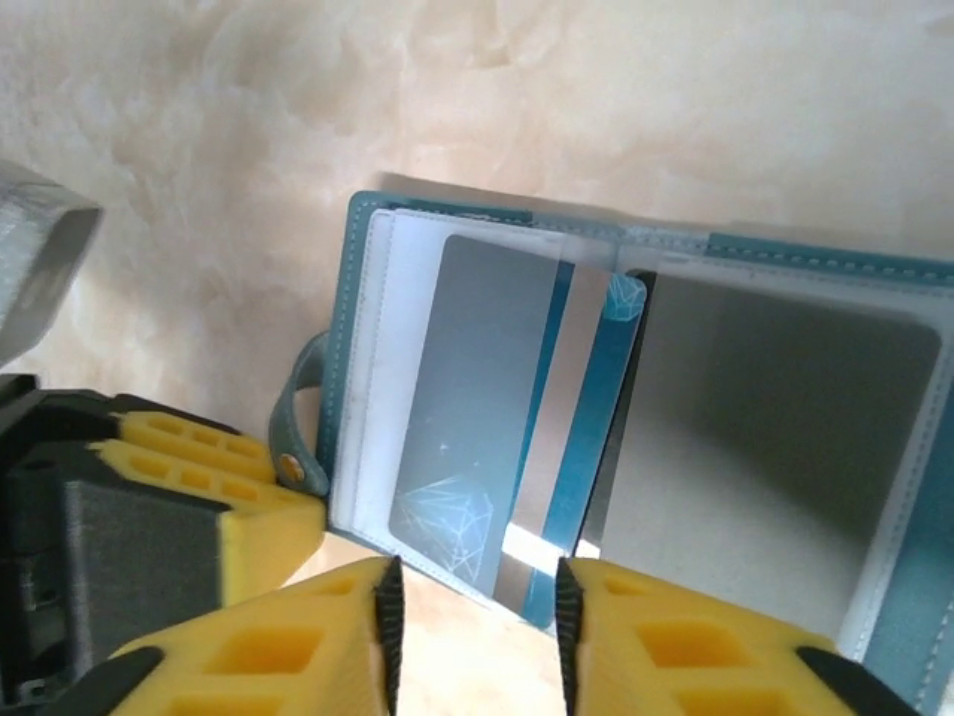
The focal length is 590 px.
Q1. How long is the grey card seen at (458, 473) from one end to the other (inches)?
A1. It's about 3.4 inches long.

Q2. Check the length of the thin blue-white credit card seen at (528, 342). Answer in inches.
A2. Around 3.4 inches long.

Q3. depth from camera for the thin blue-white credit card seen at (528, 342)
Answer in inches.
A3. The thin blue-white credit card seen at (528, 342) sits about 5.4 inches away.

